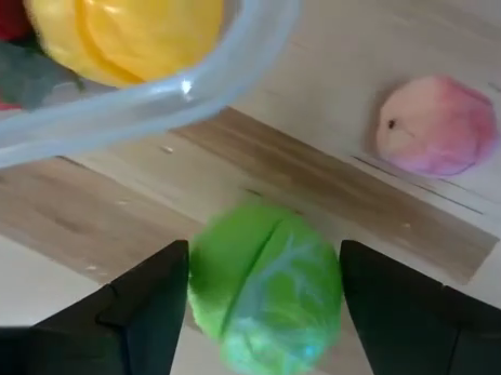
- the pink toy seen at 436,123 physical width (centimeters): 3.2
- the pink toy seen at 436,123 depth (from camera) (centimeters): 9.4
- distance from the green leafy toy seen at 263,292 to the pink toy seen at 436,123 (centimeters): 6.5
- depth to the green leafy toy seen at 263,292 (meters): 0.086
